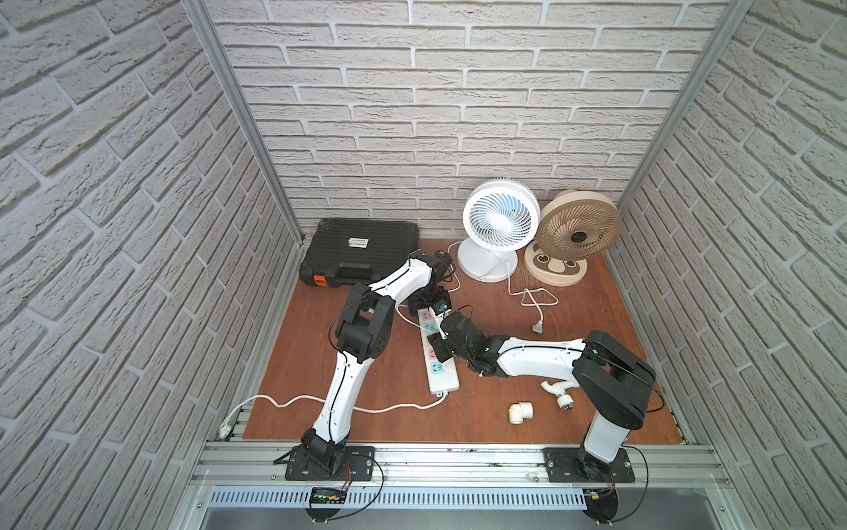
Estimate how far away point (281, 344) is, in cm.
96.7
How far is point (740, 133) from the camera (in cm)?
70.4
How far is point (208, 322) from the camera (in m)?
0.77
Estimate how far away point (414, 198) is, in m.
1.14
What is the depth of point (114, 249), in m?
0.54
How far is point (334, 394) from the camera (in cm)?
63.6
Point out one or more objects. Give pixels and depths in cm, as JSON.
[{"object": "white desk fan", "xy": [501, 216], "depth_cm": 90.4}, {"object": "white pvc elbow fitting", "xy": [518, 412], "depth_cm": 80.8}, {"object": "black plastic tool case", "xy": [341, 252], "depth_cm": 109.9}, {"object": "beige bear desk fan", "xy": [576, 227], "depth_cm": 91.8}, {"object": "white vent grille strip", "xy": [358, 498], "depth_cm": 71.8}, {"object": "aluminium mounting rail", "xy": [421, 466], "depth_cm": 77.7}]
